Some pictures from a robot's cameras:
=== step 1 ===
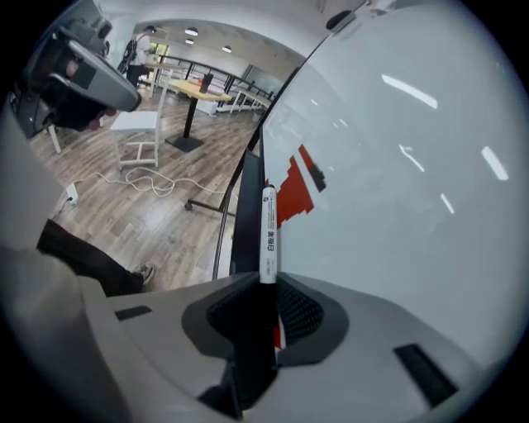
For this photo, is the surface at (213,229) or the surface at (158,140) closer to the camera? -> The surface at (213,229).
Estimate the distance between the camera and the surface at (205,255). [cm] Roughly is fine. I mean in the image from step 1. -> 86 cm.
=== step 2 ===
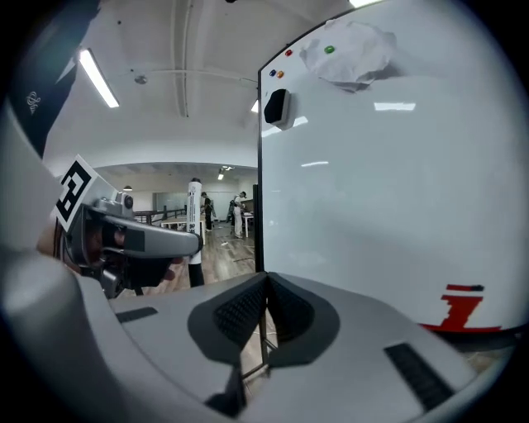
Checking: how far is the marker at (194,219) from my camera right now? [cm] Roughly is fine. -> 14 cm.
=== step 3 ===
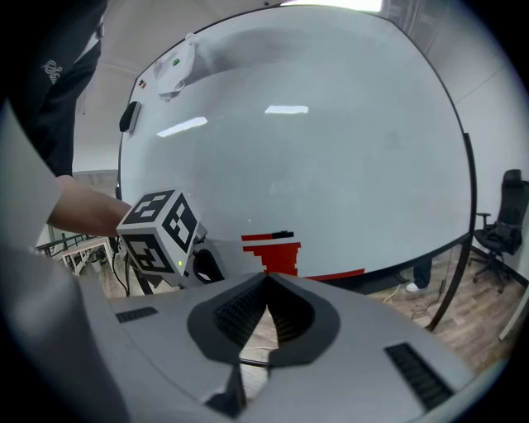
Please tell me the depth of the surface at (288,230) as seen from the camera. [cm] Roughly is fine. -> 21 cm.
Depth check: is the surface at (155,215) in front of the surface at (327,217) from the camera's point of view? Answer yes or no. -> Yes.
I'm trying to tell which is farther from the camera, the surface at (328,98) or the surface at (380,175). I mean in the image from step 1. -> The surface at (328,98).
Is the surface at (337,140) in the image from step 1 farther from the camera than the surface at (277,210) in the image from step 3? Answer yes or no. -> No.
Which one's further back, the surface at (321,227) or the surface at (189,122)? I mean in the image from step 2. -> The surface at (189,122).
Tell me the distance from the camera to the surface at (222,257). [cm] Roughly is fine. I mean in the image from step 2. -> 242 cm.
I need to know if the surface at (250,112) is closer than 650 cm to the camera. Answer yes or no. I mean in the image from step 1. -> Yes.
